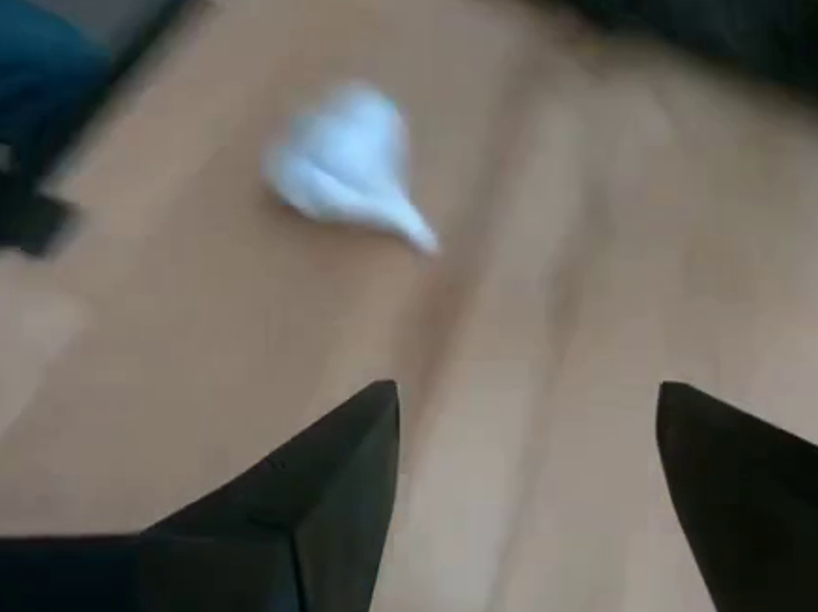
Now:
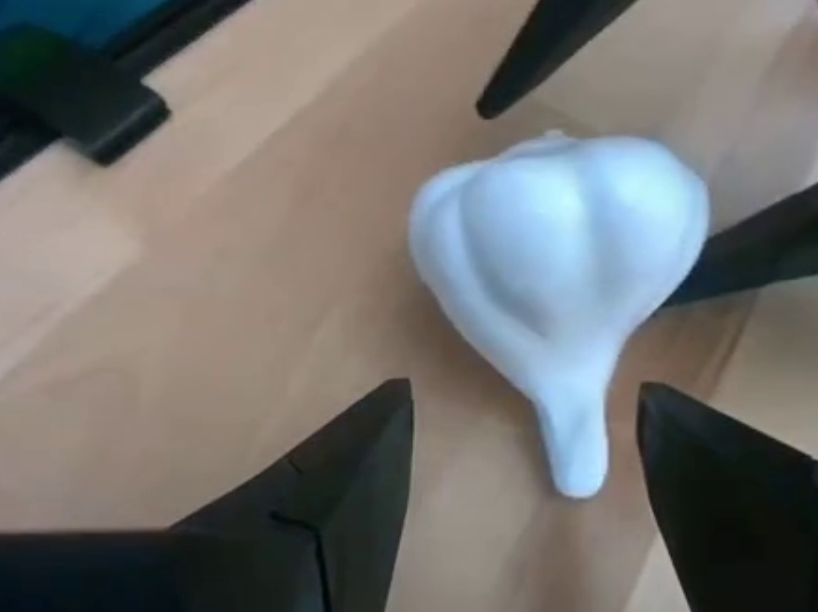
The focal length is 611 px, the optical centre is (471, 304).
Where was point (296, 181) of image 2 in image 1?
[185, 251]
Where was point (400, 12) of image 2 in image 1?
[235, 112]
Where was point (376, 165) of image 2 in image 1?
[238, 232]
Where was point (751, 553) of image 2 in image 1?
on the gripper
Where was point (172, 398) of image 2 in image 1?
[137, 402]
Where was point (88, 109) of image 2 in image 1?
[27, 222]
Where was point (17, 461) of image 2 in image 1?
[49, 455]
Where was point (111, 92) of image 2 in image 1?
[39, 207]
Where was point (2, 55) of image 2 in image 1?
out of view
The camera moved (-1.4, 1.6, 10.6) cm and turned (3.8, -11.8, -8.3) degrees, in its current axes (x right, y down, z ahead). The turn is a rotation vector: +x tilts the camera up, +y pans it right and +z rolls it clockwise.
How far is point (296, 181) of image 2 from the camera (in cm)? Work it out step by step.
Match in image 1: (185, 251)
Lens distortion: small
With the camera's turn undone = (185, 251) rotated by (-3.8, 11.8, 8.3) degrees = (334, 265)
Parallax in y = 265 - 181 = 84 px
Pixels from centre = 265 - 304 = -39 px
Depth = (focal length × move down - pixels from centre × move ahead) / parallax = (611 × 1.6 - (-39) × 10.6) / 84 = (977.6 - (-413.4)) / 84 = 1391 / 84 = 16.6 cm
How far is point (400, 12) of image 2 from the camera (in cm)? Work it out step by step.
Match in image 1: (235, 112)
Lens distortion: small
With the camera's turn undone = (235, 112) rotated by (-3.8, 11.8, 8.3) degrees = (398, 143)
Parallax in y = 143 - 12 = 131 px
Pixels from centre = 143 - 304 = -161 px
Depth = (focal length × move down - pixels from centre × move ahead) / parallax = (611 × 1.6 - (-161) × 10.6) / 131 = (977.6 - (-1706.6)) / 131 = 2684.2 / 131 = 20.5 cm
